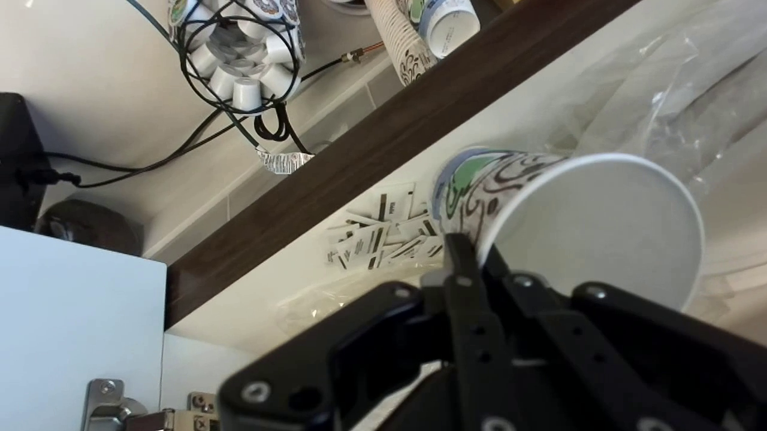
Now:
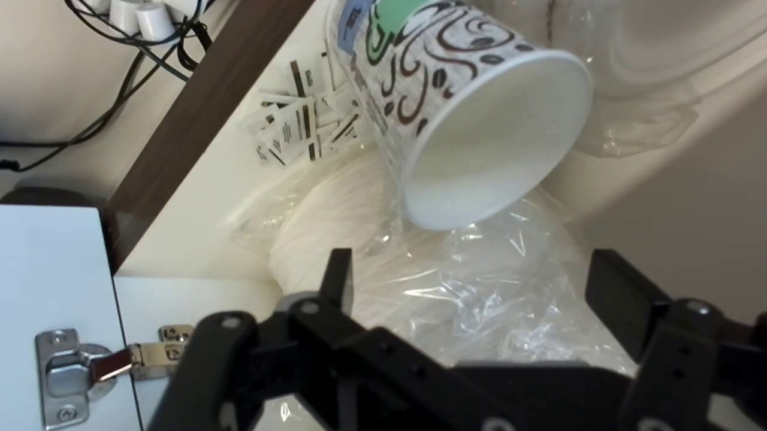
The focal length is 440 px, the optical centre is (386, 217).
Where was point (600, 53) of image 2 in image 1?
hidden
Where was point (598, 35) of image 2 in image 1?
hidden
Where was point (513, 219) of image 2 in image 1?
hidden
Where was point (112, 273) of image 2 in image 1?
[165, 329]
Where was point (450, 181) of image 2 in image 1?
hidden
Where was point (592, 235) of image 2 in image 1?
hidden
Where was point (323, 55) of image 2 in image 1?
[410, 193]
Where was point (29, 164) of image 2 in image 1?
[91, 183]
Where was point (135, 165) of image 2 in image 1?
[213, 236]
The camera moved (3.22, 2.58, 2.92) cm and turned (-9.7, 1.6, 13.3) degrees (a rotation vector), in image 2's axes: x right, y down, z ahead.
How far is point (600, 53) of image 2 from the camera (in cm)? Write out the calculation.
In image 1: hidden, so can't triangulate
Depth by eye ≈ 22.6 cm
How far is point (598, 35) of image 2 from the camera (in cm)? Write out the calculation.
In image 1: hidden, so can't triangulate
Depth by eye ≈ 21.9 cm
